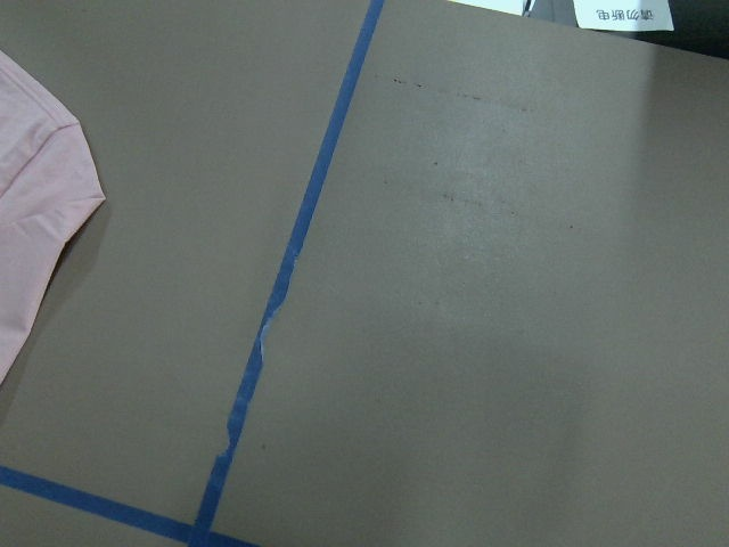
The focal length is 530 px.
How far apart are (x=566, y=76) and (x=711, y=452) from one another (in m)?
0.27

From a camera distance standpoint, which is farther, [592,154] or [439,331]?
[592,154]

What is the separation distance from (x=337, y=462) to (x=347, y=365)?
0.06 metres

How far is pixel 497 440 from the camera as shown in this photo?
0.32 meters

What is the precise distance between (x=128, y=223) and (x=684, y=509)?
39.3cm

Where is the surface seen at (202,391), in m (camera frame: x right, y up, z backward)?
(-0.102, -0.075, -0.329)

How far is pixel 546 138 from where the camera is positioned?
37.4 cm

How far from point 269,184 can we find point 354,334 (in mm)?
121

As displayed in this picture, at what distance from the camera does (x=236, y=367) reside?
1.091ft

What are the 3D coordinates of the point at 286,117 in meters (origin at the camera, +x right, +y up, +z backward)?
(-0.057, 0.111, -0.380)

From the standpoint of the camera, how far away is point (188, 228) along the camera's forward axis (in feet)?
1.18

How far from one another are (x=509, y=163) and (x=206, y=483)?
0.941 ft

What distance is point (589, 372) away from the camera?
0.33 metres

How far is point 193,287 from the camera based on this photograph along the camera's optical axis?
34.7 cm

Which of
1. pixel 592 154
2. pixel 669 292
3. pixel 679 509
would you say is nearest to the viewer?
pixel 679 509

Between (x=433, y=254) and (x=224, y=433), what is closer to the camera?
(x=224, y=433)

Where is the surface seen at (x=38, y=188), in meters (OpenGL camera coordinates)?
(-0.229, 0.058, -0.367)

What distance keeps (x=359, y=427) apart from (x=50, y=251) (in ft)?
0.78

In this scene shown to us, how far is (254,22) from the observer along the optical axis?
403 millimetres

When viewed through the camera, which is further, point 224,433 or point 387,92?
point 387,92

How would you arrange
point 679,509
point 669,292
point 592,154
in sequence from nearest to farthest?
point 679,509, point 669,292, point 592,154

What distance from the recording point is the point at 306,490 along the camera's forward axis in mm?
313

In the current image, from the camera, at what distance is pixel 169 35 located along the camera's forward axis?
40.1 cm
